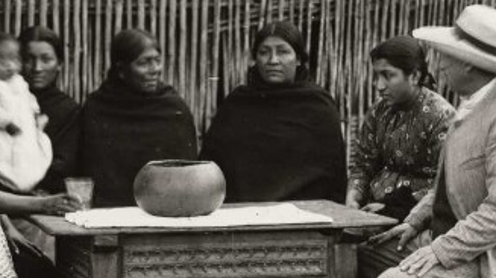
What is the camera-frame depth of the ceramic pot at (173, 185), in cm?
458.6
